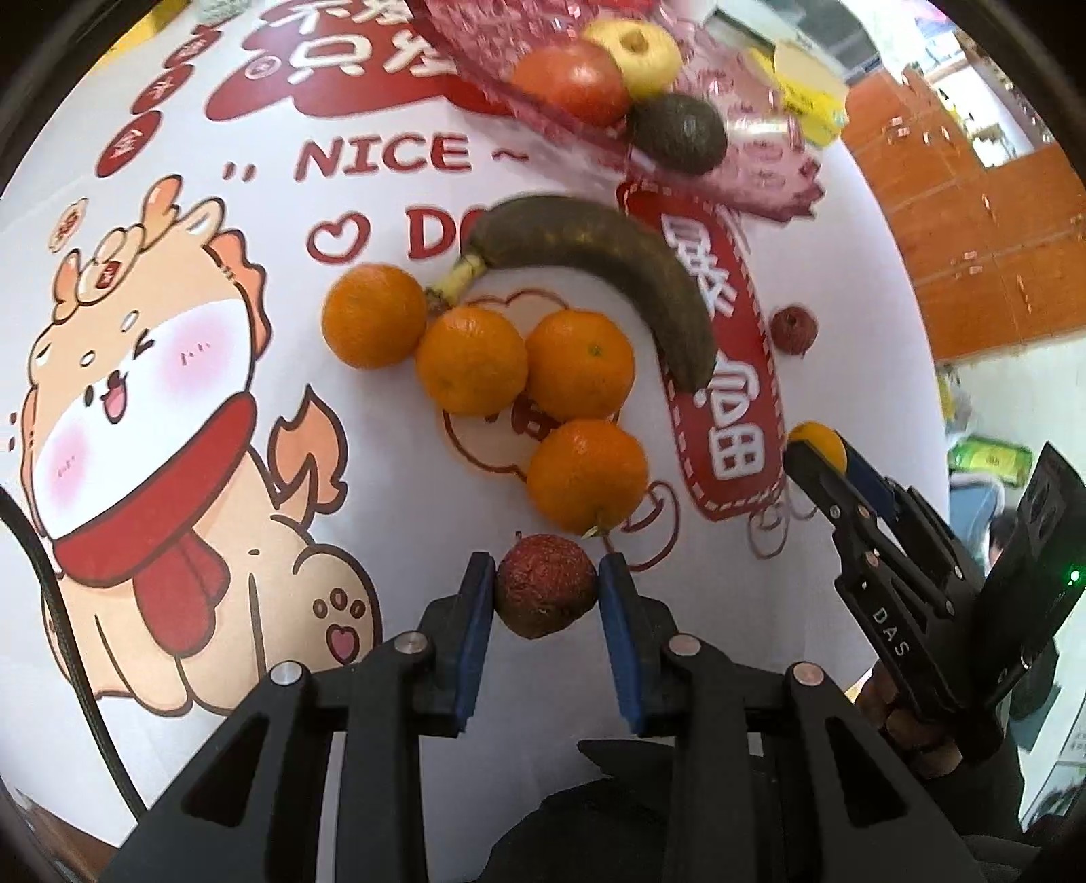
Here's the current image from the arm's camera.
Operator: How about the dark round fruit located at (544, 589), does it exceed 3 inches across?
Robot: No.
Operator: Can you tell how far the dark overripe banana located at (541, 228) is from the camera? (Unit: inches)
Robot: Roughly 6.2 inches.
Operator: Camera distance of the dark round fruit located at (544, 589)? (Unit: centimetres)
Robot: I'd estimate 10.2 centimetres.
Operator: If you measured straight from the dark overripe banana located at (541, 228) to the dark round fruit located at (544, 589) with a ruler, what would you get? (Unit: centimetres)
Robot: It comes to 14.2 centimetres.
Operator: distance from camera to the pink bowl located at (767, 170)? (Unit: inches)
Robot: Somewhere near 7.7 inches.
